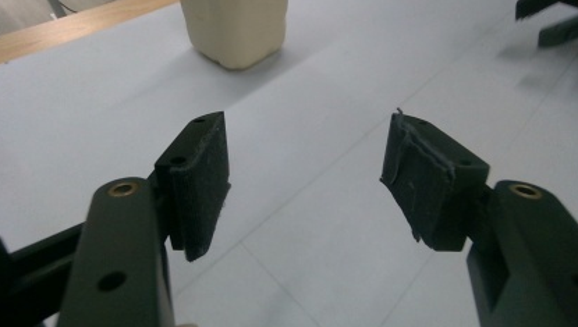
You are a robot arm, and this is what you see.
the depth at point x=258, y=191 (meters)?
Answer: 0.217 m.
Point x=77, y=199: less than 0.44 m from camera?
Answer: Yes.
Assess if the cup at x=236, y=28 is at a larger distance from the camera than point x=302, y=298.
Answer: Yes.
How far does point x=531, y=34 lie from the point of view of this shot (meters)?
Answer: 0.379 m.
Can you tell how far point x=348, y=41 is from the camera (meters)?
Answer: 0.345 m.
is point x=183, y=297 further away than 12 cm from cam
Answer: Yes.
